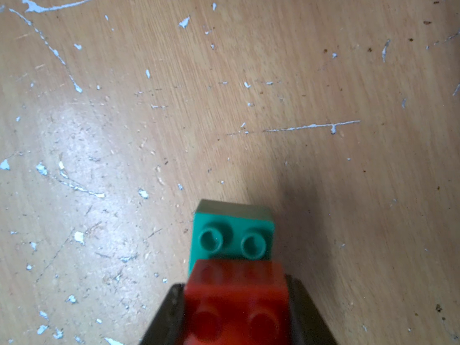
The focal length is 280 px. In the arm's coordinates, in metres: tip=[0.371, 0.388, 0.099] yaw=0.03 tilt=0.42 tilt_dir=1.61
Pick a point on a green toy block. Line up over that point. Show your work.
Green toy block: pixel (234, 228)
Going straight down, the gripper lands at: (226, 299)
Error right in the image ≈ 0.004 m
Error up in the image ≈ 0.019 m
Image right, in the arm's axes = (cos(yaw), sin(yaw)) = (cos(0.03), sin(0.03)) = (1.000, 0.030)
Image up, in the arm's axes = (-sin(yaw), cos(yaw)) = (-0.030, 1.000)
Move = error right × image right + error up × image up = 0.004 × (1.000, 0.030) + 0.019 × (-0.030, 1.000) = (0.003, 0.019) m
New position = tip + move = (0.371, 0.388) + (0.003, 0.019) = (0.374, 0.407) m
Length of the move = √(0.003² + 0.019²) = 0.019 m
Lined up before moving (within 0.02 m)? 0.019 < 0.02, so yes
